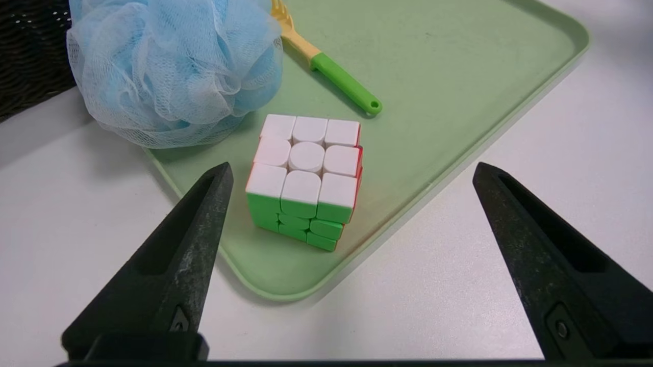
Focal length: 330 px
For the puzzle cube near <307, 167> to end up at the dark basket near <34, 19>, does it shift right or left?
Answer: left
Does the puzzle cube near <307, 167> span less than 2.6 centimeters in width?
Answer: nope
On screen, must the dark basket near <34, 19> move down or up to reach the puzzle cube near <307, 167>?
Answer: down
